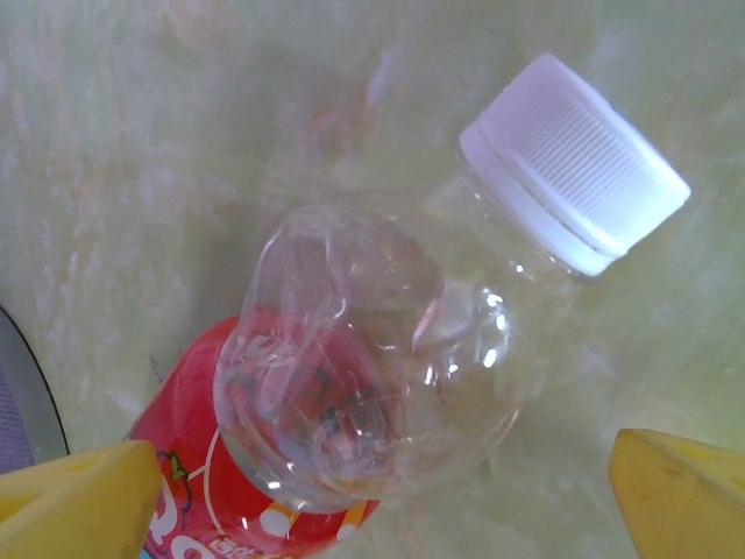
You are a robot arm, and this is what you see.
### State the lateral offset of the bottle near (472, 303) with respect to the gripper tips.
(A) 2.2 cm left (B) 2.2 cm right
B

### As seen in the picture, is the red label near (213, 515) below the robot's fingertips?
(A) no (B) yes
B

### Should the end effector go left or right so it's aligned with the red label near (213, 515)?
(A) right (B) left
B

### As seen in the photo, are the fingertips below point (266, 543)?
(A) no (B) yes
A

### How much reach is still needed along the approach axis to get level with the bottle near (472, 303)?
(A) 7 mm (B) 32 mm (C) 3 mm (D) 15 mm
B

